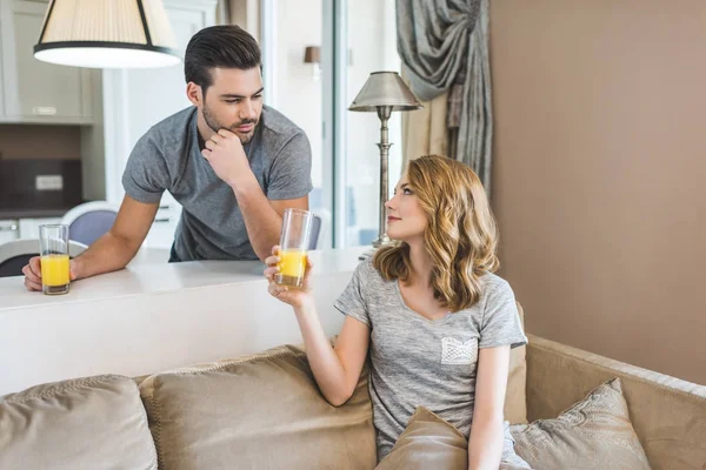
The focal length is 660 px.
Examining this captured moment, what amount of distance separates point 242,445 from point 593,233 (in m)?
1.46

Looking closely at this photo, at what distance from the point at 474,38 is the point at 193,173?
4.34 ft

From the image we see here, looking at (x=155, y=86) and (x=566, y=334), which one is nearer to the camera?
(x=566, y=334)

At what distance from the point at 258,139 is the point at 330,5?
2.38 metres

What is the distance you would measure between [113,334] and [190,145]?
612 mm

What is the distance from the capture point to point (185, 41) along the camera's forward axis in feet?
14.3

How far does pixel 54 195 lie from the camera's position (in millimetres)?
4531

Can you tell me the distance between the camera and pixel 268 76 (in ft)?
15.3

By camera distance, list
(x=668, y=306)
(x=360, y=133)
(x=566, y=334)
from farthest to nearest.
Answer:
1. (x=360, y=133)
2. (x=566, y=334)
3. (x=668, y=306)

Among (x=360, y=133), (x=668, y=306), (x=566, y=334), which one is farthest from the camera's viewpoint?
(x=360, y=133)

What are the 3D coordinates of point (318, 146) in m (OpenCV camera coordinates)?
(-0.23, -0.58, 4.32)

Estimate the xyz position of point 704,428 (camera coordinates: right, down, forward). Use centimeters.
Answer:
(79, 43, 148)

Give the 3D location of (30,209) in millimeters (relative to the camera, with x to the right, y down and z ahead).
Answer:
(-2061, -161, 4230)

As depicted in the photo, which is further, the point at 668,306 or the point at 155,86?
the point at 155,86

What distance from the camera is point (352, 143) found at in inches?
155

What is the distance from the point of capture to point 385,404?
151 cm

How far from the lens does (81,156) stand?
4.62m

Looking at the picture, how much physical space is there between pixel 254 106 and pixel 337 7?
2.44 m

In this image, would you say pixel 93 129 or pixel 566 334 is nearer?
pixel 566 334

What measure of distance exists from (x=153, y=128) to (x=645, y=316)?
1.61 meters

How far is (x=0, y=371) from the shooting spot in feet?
4.39

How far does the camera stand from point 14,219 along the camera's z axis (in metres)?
3.94

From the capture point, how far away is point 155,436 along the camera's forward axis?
129 cm
